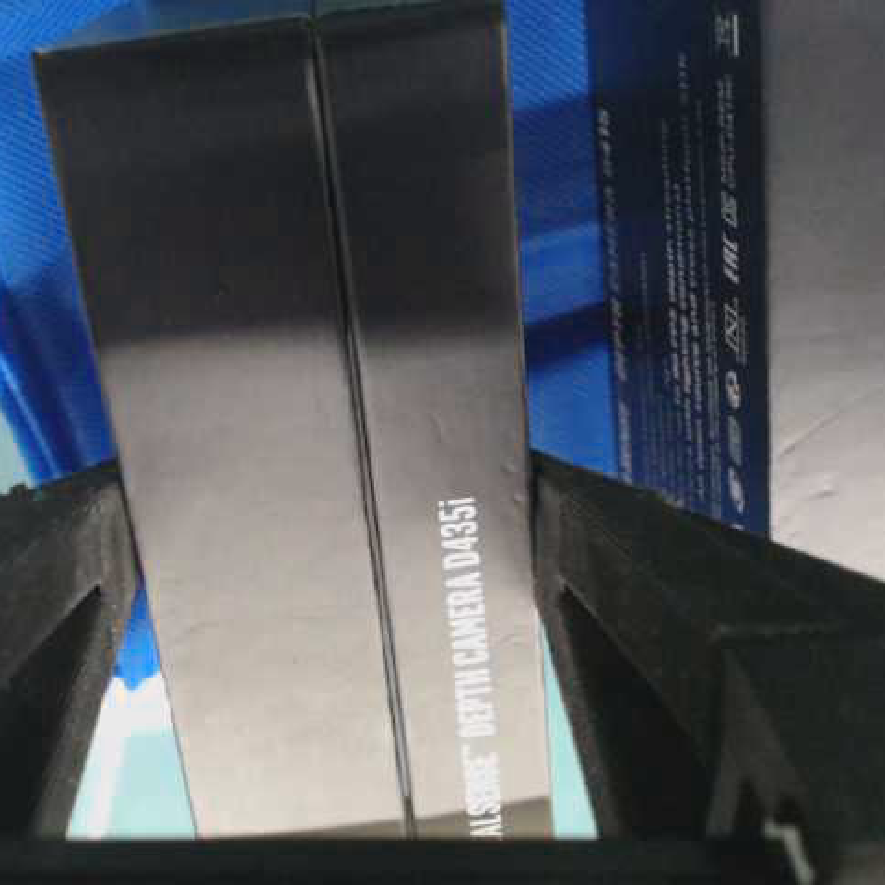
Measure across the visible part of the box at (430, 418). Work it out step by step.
Physical size ~ 1.9 cm
Endpoints: (363, 423), (525, 412)
Size in pixels = sqrt((525 - 363)**2 + (423 - 412)**2) = 162 px
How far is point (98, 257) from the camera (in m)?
0.13
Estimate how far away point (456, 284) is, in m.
0.13
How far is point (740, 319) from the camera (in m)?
0.16
